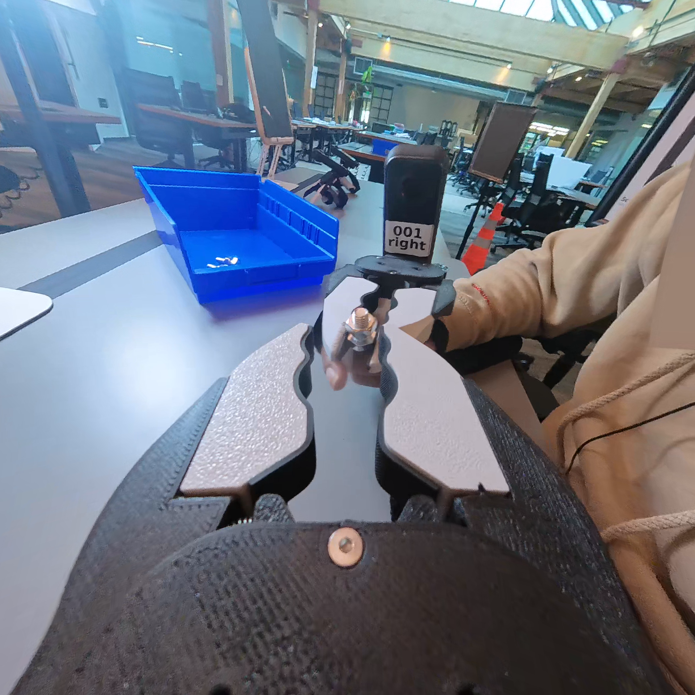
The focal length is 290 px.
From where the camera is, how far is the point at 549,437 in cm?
30.5

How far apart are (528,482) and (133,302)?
0.431 metres

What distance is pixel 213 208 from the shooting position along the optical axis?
0.559 meters

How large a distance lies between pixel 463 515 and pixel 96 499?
0.235 meters

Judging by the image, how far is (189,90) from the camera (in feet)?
11.635

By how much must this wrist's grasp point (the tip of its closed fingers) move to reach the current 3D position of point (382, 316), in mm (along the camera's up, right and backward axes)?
(16, 28, -83)

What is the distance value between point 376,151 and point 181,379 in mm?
3128

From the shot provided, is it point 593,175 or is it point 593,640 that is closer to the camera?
point 593,640

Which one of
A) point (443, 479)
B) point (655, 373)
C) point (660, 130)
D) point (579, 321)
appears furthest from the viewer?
point (660, 130)

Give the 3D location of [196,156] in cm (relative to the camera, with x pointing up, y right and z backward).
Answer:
(277.6, -219.2, -423.9)

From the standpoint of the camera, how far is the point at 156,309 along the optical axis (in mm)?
355

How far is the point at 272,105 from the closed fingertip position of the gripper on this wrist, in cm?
118.9

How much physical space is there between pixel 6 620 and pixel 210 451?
186 mm

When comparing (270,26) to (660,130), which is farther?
(270,26)

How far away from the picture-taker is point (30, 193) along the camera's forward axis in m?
2.505

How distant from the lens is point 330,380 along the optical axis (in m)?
0.187

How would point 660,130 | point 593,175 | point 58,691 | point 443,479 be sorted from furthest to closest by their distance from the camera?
point 593,175 → point 660,130 → point 443,479 → point 58,691

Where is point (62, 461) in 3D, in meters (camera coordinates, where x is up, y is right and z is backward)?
(-0.079, -0.198, -0.203)

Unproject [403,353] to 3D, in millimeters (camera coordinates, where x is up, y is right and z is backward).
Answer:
(-2, 20, -107)

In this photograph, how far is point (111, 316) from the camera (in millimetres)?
331

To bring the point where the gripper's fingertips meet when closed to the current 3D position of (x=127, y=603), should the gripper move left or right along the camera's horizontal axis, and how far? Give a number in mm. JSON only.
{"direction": "left", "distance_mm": 32}

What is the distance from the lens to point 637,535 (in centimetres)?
19.7

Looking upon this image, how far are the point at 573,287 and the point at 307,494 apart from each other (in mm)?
364

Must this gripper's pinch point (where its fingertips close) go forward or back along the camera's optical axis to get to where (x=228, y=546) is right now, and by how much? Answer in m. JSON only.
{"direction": "back", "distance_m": 0.095}

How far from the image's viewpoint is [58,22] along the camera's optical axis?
3386 millimetres

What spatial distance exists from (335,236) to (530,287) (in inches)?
10.71
